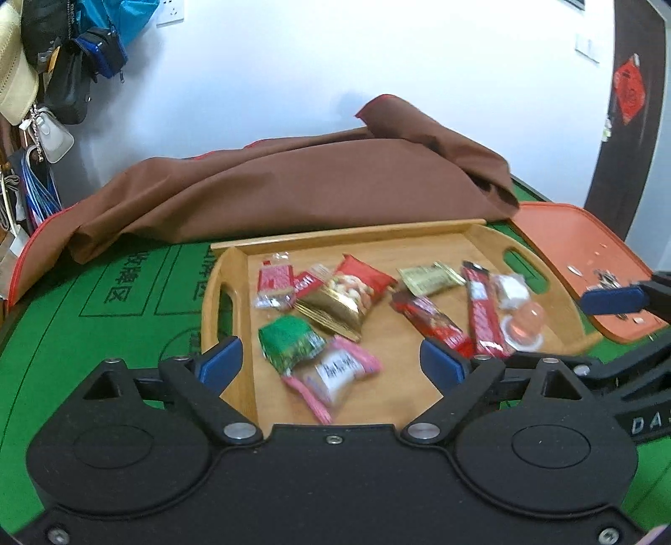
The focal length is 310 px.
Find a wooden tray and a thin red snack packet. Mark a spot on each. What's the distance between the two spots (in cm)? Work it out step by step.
Wooden tray: pixel (394, 396), depth ~ 21.9 cm
Thin red snack packet: pixel (434, 324), depth ~ 25.7 cm
Offset in the image plane ~ 6.3 cm
Depth offset = 25.7 - 21.9 = 3.8 cm
Total distance = sqrt(offset in the image plane**2 + depth offset**2) = sqrt(6.3**2 + 3.8**2) = 7.4 cm
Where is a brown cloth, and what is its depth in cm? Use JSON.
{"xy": [399, 169], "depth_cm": 48.5}
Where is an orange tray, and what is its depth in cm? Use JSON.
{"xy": [562, 233], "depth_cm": 45.1}
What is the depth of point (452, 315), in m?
0.289
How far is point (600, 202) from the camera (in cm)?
106.1
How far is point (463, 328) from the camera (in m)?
0.274
